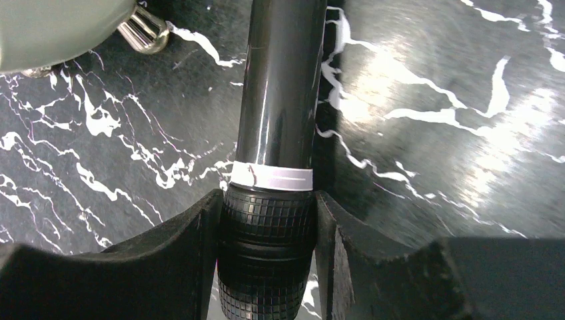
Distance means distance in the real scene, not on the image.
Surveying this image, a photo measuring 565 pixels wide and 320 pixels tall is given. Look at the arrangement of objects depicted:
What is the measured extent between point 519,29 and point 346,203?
105 mm

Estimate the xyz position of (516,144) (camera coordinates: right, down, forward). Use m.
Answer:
(0.099, -0.008, 0.122)

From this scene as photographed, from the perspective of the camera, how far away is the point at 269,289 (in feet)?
0.39

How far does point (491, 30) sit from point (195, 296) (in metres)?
0.15

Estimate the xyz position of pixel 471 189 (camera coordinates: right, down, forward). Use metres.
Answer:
(0.086, 0.012, 0.131)

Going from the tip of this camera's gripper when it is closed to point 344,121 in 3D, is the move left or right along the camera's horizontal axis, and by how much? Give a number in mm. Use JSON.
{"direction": "right", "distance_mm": 39}

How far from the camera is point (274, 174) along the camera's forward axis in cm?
12.1

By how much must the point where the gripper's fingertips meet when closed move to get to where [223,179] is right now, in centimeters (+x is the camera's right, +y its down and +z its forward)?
(-3.0, -0.7, 3.7)

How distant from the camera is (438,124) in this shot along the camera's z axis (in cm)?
13.2

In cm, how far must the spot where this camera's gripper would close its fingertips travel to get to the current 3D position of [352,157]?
4.9

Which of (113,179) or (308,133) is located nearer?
(308,133)

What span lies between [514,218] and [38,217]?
38.3cm

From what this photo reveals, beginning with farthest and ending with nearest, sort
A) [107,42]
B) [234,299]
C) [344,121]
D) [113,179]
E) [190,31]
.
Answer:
[113,179]
[107,42]
[190,31]
[344,121]
[234,299]

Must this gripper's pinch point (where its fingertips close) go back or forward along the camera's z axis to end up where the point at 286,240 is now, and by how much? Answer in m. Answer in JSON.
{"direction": "back", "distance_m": 0.030}

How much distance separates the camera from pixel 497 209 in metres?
0.13

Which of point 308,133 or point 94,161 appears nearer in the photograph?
point 308,133

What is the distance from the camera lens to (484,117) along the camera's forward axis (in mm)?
125

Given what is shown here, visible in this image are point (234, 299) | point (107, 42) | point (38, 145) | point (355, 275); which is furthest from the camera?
point (38, 145)

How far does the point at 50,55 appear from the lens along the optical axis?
0.11 m

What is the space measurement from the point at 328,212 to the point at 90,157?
0.721ft

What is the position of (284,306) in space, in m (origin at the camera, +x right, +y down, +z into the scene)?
(0.001, 0.061, 0.123)

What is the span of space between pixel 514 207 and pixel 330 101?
96 mm

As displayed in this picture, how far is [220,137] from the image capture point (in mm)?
182

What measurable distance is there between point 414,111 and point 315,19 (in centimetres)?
6.2

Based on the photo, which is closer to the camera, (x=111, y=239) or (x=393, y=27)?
(x=393, y=27)

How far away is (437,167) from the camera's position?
0.14 metres

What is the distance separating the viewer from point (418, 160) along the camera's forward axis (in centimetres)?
13.8
